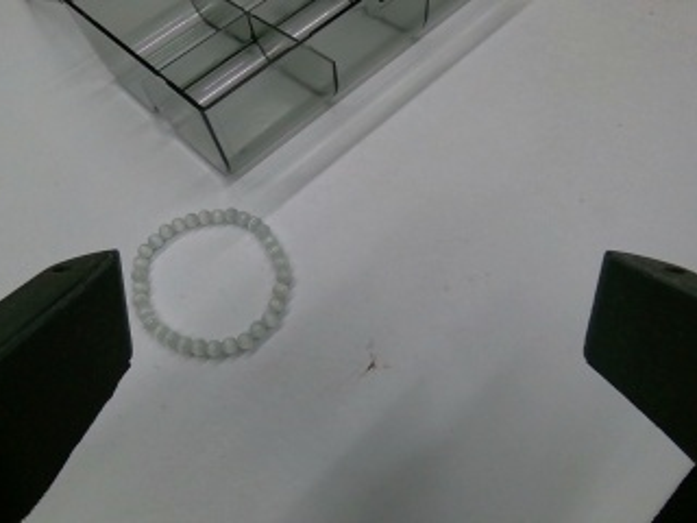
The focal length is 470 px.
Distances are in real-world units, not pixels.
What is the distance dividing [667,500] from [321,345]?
109mm

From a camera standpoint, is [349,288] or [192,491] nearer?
[192,491]

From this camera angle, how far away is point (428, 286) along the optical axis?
17.3cm

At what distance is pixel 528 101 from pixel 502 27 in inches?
2.01

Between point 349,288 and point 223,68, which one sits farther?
point 223,68

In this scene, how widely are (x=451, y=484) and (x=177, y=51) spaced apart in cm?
24.3

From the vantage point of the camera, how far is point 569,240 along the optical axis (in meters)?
0.176

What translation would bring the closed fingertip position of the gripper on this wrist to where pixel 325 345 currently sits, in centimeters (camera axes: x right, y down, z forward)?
(-1.1, 2.2, 5.2)

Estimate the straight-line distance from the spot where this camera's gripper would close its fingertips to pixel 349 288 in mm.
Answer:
61

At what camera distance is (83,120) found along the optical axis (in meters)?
0.234

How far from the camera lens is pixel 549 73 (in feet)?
0.710

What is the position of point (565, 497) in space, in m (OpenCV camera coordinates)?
(0.062, 0.068, 0.138)

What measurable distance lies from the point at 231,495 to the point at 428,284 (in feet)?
0.314

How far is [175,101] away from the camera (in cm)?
18.0

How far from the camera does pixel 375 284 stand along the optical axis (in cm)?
17.5

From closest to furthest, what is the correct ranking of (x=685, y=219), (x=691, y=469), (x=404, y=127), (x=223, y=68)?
(x=691, y=469), (x=685, y=219), (x=404, y=127), (x=223, y=68)

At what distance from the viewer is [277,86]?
0.182 metres

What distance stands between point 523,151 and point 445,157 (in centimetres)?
3.2

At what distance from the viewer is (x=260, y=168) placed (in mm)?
207

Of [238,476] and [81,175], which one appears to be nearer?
[238,476]

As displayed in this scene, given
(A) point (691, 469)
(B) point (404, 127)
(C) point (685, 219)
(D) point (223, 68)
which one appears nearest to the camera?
(A) point (691, 469)

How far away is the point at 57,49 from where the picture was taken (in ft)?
0.877

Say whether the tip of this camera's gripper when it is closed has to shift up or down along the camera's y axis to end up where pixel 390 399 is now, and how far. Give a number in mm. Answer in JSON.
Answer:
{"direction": "down", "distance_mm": 37}

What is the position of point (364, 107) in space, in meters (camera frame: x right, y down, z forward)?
(0.007, -0.071, 0.219)

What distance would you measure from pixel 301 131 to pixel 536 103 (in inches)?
4.08

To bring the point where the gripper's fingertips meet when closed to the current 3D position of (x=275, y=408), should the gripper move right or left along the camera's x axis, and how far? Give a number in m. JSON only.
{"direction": "left", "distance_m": 0.028}

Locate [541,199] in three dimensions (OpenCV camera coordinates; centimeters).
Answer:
(7.4, -2.4, 18.6)
